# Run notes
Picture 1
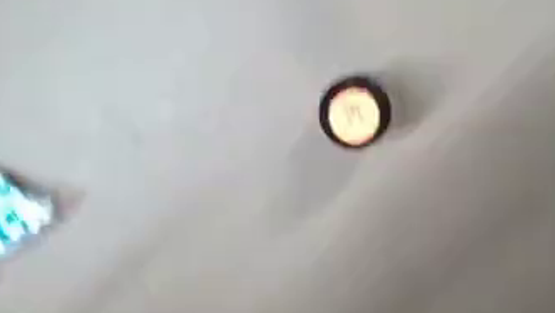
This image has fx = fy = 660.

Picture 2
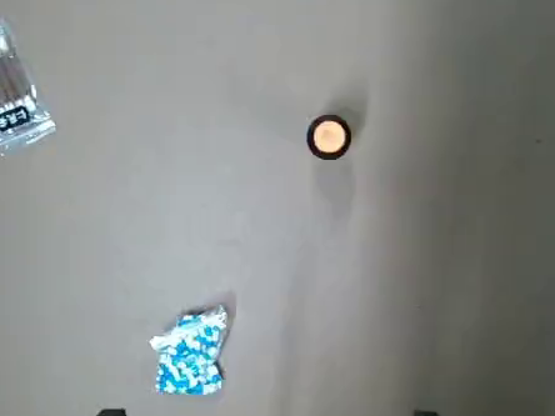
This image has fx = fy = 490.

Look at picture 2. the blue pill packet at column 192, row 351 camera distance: 23.7 in
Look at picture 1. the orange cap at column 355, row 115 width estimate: 1.7 in
